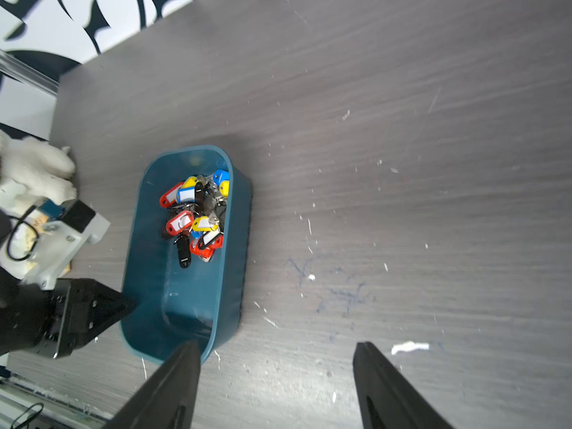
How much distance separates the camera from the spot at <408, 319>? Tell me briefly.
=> Estimated at 23.5 cm.
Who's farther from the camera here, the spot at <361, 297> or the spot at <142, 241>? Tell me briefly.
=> The spot at <142, 241>, it's more distant.
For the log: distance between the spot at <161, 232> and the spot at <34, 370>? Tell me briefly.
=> 48.9 cm
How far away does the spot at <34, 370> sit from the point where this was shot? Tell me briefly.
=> Maybe 51.2 cm.
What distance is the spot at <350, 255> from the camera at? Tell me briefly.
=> Roughly 26.9 cm from the viewpoint.
